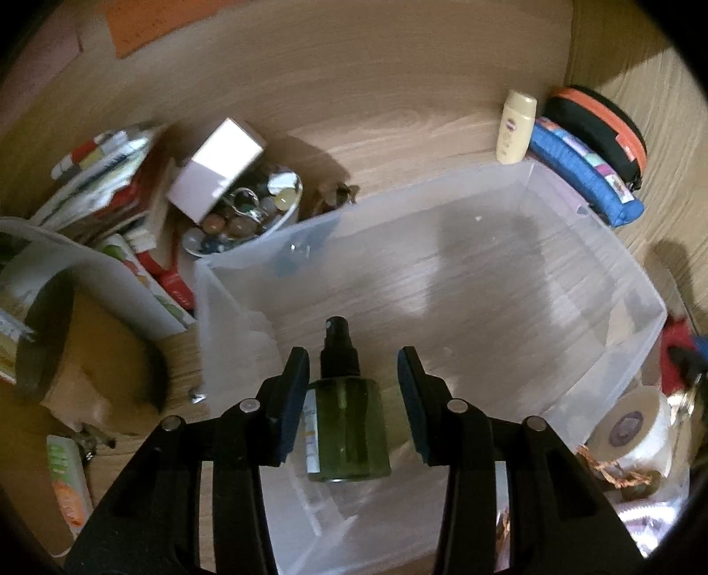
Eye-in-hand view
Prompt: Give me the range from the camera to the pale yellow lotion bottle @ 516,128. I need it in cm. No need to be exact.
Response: Roughly 23 centimeters.

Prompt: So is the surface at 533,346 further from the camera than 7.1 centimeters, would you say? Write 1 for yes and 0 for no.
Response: 1

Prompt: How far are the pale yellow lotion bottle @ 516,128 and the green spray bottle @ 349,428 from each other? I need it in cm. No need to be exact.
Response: 33 centimeters

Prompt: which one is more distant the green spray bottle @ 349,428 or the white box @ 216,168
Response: The white box is deeper.

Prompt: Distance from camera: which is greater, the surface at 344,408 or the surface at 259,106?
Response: The surface at 259,106 is further.

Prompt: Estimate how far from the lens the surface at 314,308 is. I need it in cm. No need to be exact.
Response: Around 20 centimeters.

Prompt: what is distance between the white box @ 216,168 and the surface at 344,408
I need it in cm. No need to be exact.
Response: 16 centimeters or so.

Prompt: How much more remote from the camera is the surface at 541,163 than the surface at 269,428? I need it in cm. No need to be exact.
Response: Depth difference is 19 centimeters.

